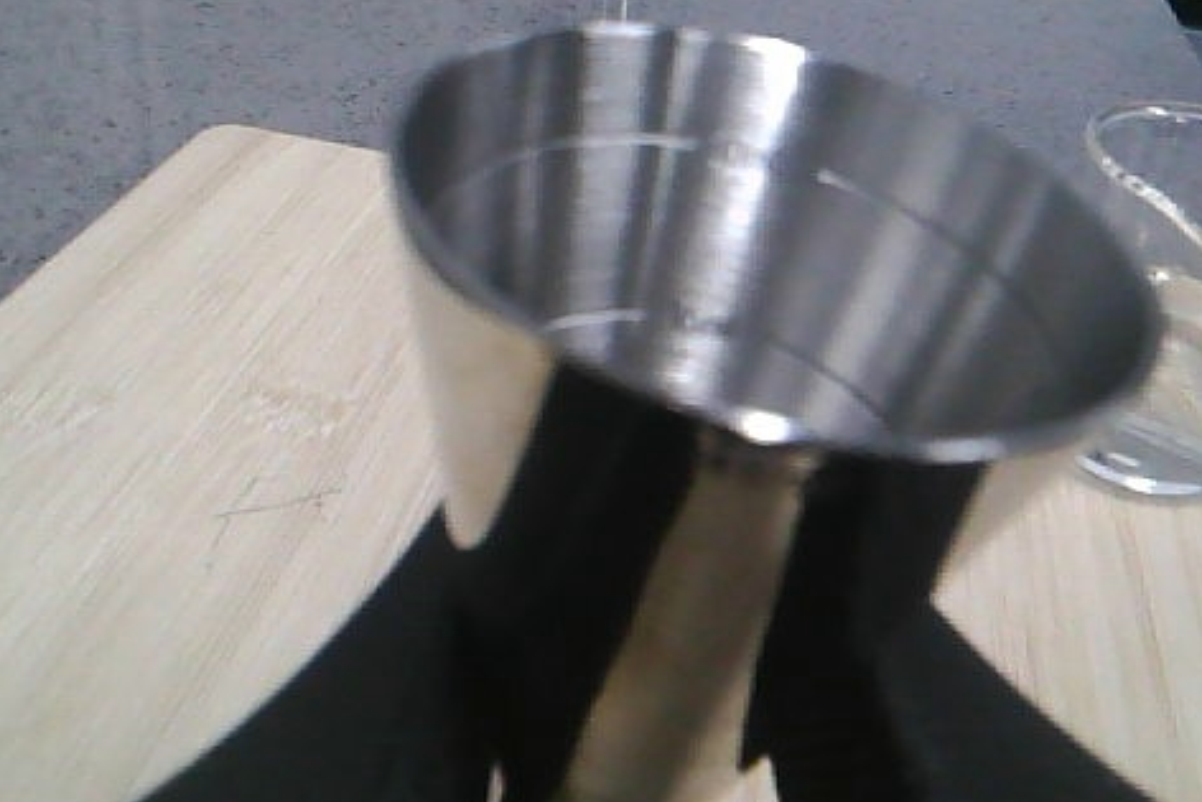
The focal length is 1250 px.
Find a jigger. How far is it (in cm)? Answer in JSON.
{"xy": [744, 301], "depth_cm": 11.3}
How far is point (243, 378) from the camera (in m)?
0.229
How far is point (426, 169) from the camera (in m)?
0.087
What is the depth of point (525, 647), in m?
0.076
